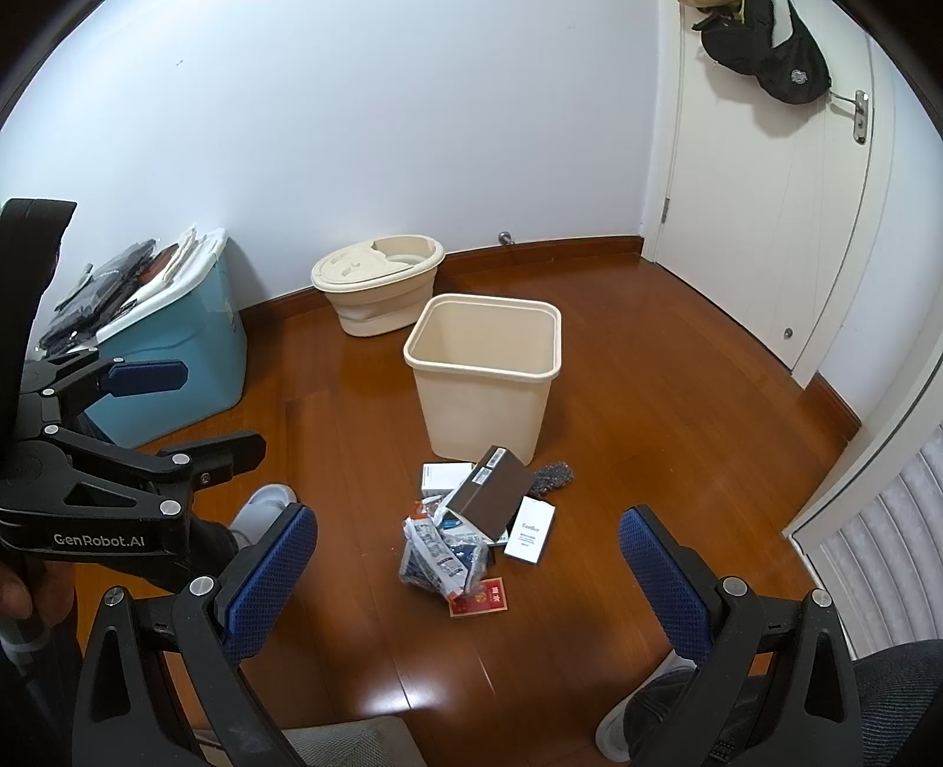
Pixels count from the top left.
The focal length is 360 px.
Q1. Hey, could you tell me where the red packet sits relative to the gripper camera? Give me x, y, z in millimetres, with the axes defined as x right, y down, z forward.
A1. 33, 301, 503

